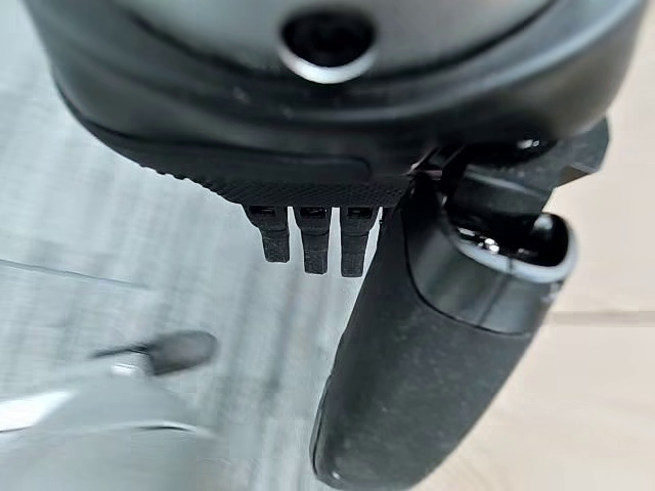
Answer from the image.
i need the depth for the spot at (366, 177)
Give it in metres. Somewhere near 0.063 metres.
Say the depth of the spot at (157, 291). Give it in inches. The camera is 20.8 inches from the spot at (157, 291).
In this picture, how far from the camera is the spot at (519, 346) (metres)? The camera is 0.063 metres from the spot at (519, 346).
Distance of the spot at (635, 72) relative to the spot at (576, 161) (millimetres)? My estimate is 475 millimetres.
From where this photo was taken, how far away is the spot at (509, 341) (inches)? Roughly 2.4 inches from the viewpoint.
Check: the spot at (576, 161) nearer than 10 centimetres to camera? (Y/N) Y
